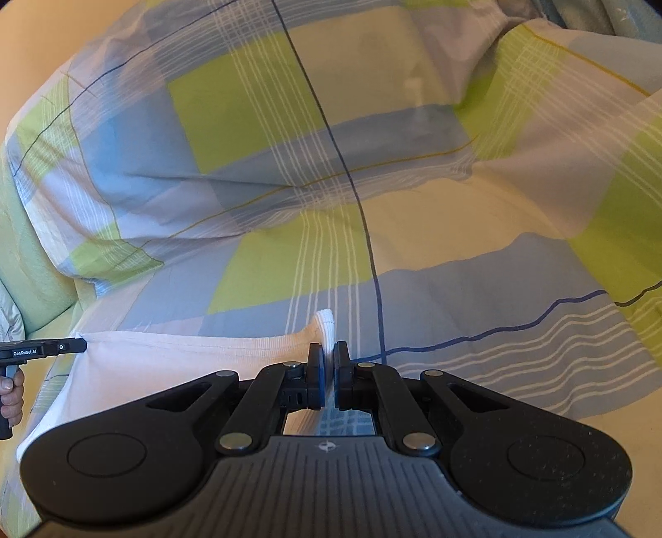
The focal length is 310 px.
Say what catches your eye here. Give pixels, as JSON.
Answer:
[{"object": "white garment", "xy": [166, 360]}]

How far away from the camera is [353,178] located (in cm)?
38.9

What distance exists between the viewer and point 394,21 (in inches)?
10.57

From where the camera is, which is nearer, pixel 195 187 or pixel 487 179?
pixel 487 179

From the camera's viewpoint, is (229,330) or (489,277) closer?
(489,277)

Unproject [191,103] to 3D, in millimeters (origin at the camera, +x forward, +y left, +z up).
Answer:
(322, 176, 228)

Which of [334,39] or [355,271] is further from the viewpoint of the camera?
[334,39]

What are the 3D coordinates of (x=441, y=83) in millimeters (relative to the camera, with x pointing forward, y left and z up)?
(309, -139, 245)

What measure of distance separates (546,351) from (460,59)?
13.41 inches

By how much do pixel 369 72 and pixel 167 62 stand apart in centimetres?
26.2

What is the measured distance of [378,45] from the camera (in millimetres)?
288

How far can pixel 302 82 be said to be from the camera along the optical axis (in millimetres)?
318

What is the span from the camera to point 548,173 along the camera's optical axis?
19.3 cm

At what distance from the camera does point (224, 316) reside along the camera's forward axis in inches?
10.90

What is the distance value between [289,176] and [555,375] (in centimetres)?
36.0

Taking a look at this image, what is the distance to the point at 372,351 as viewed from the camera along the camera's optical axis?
0.189 m

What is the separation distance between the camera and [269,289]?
28.4 cm

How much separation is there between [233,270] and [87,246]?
319mm
